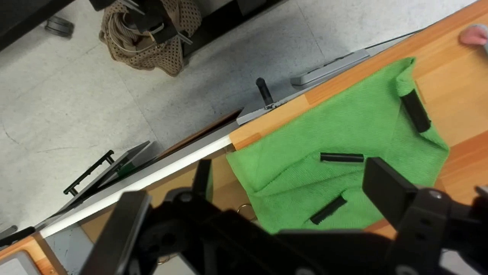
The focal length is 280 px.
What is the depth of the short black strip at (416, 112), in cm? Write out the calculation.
Physical span ≈ 4.2 cm
Opposite edges: (407, 94), (426, 130)
Span in pixels = √((426 − 407)² + (130 − 94)²) = 41 px
Depth = focal length × physical span ÷ span in pixels = 280 × 4.2 ÷ 41 = 28.7 cm
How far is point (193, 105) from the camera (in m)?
0.949
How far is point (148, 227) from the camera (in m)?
0.102
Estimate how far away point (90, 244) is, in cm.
50.3
